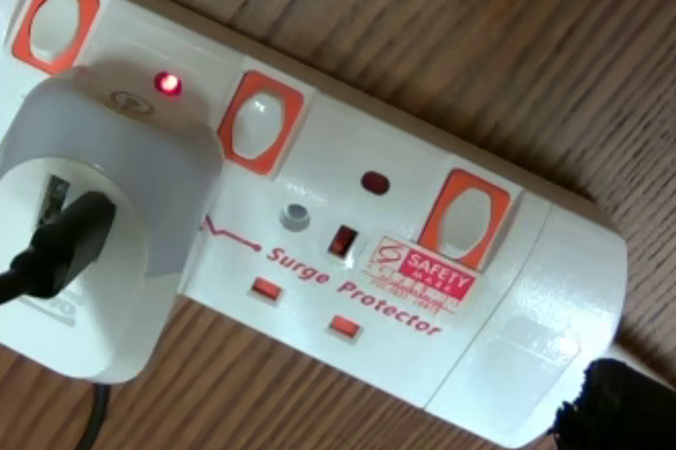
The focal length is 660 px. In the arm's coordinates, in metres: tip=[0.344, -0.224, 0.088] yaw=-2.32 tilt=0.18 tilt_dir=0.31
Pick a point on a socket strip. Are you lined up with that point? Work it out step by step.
Socket strip: pixel (391, 251)
Where the gripper would land: (305, 201)
Error right in the image: about 0.021 m
Error up in the image: about -0.011 m
Image right, in the arm's axes = (cos(yaw), sin(yaw)) = (cos(-2.32), sin(-2.32)) = (-0.681, -0.732)
Image up, in the arm's axes = (-sin(yaw), cos(yaw)) = (0.732, -0.681)
Move = error right * image right + error up * image up = 0.021 * (-0.681, -0.732) + (-0.011) * (0.732, -0.681) = (-0.022, -0.008) m
New position = tip + move = (0.344, -0.224) + (-0.022, -0.008) = (0.322, -0.232) m
Length of the move = sqrt((-0.022)^2 + (-0.008)^2) = 0.023 m
Lined up (within 0.02 m)? 0.023 >= 0.02, so no
